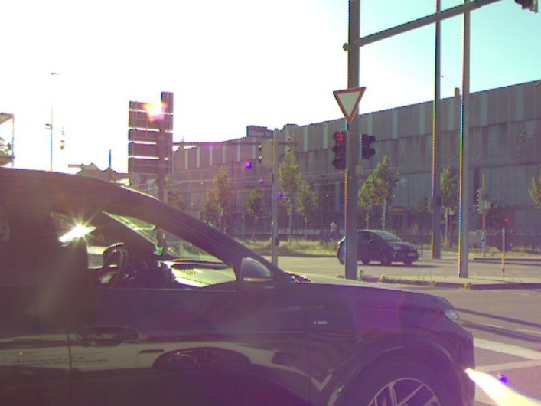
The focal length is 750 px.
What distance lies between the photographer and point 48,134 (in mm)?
43828

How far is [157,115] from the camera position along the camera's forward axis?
3324 cm

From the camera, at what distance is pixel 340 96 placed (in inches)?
643

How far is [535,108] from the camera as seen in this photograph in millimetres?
78218

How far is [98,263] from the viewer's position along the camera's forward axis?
15.9ft

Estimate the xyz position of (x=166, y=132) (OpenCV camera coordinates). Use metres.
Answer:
(-4.57, -2.97, 33.66)

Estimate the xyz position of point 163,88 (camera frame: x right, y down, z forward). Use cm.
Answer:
(-469, -484, 3372)

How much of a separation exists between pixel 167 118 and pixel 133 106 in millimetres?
1526

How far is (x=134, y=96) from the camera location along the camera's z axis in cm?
3321

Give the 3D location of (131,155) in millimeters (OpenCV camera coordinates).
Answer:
(-5963, -1962, 33137)

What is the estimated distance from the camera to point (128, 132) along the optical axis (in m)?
33.0

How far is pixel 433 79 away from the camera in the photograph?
40364mm

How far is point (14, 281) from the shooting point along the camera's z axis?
3142mm

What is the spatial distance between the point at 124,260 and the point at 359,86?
39.2 ft

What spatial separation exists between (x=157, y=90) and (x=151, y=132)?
1815 mm
